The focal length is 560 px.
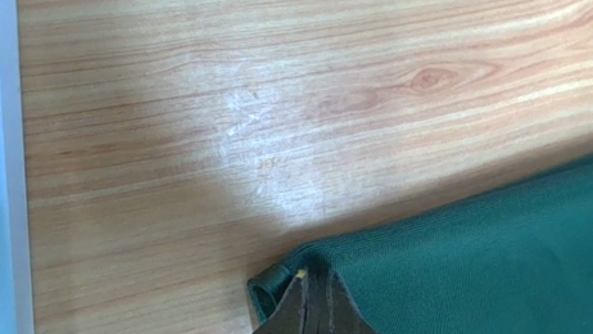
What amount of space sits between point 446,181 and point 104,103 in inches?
3.72

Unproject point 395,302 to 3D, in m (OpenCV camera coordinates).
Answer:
(0.030, 0.041, 0.164)

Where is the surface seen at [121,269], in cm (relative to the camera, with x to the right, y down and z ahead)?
(-4.2, 2.5, 13.5)

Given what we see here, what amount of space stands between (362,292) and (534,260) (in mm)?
63

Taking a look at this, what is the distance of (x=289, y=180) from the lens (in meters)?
0.144

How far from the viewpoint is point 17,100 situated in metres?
0.118

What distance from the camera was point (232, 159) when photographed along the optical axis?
0.452 ft

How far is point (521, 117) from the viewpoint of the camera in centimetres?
16.4

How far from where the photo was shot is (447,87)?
15.3 cm

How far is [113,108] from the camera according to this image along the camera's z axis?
126 millimetres

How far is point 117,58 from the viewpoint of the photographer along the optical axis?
0.124 m

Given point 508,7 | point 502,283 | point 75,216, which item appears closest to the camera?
point 75,216

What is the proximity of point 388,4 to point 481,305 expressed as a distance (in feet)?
0.326

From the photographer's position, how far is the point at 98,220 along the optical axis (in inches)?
5.13

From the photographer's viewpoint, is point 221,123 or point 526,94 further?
point 526,94

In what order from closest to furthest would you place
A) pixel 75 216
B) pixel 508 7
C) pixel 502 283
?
pixel 75 216 < pixel 508 7 < pixel 502 283

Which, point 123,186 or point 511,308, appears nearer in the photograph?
point 123,186

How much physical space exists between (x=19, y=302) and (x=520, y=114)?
143 millimetres

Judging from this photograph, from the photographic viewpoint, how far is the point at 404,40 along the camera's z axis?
0.146 meters

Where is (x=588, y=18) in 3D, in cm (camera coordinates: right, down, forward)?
(8.7, -4.4, 16.3)

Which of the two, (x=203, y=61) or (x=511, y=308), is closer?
(x=203, y=61)

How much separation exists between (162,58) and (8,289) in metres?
0.063

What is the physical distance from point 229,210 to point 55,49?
53 mm
